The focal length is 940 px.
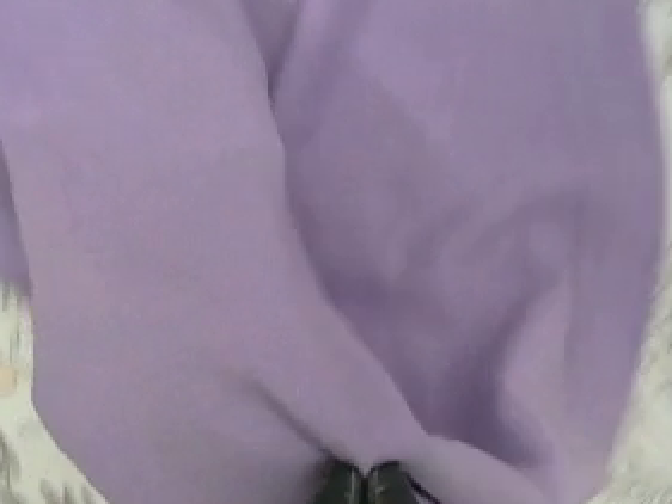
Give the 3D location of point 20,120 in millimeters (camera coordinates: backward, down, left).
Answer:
(-236, -31, 77)

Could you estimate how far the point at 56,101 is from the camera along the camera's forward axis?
0.237 meters

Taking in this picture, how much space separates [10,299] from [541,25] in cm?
18.3

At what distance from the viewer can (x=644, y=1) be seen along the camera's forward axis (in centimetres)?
28.2

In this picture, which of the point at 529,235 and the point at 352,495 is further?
the point at 529,235

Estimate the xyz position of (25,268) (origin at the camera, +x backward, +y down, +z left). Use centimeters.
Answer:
(-28.5, 0.6, 9.3)

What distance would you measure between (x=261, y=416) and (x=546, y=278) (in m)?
0.124

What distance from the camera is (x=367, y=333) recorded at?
0.275 metres

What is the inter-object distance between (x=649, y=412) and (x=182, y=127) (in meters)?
0.161

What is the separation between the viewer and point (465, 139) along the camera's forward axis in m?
0.281

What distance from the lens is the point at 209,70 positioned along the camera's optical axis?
0.248 metres

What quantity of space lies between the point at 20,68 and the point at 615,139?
16.7 centimetres

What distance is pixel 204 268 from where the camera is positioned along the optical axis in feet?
0.674

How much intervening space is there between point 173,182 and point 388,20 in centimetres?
9.6

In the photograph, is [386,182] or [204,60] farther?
[386,182]

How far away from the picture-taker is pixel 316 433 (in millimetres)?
180

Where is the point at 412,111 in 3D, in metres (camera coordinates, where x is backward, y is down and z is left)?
(-0.282, -0.041, -0.023)

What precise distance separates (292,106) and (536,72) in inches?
2.86

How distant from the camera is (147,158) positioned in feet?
0.741

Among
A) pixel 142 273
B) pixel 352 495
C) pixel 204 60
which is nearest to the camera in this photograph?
pixel 352 495

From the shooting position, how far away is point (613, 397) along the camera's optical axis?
0.910 feet

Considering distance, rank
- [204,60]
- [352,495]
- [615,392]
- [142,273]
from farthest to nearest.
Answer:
[615,392] > [204,60] > [142,273] > [352,495]

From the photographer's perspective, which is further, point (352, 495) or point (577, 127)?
point (577, 127)
